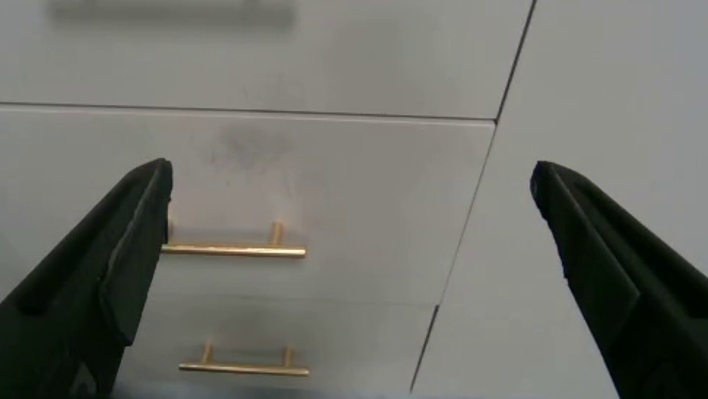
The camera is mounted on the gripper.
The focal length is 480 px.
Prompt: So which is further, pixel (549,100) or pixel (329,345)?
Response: Pixel (329,345).

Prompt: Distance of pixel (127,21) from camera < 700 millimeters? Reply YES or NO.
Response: YES.

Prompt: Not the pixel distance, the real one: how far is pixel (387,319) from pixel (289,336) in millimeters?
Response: 126 millimeters.

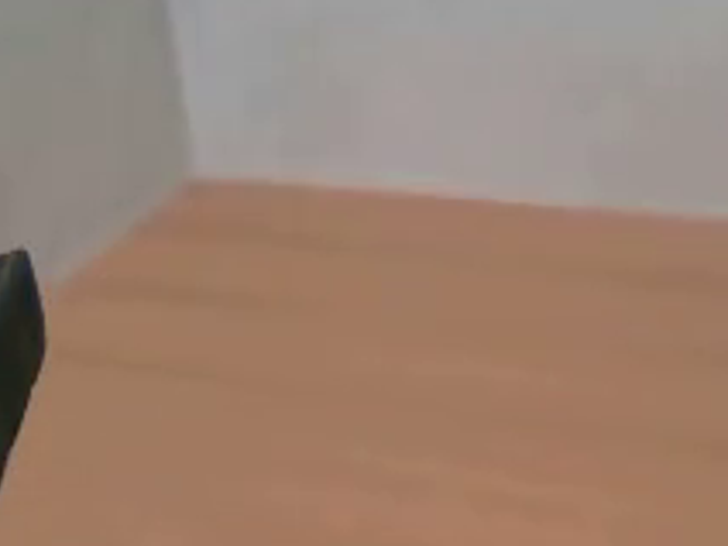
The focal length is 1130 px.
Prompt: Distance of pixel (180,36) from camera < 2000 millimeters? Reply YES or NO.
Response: YES.

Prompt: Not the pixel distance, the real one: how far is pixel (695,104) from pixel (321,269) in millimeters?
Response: 339 millimeters.

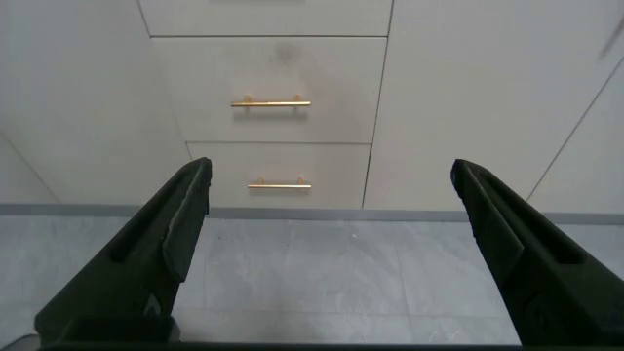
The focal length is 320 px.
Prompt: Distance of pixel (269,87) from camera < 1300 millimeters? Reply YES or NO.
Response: YES.

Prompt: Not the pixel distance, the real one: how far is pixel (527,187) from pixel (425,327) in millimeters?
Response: 463 millimeters.

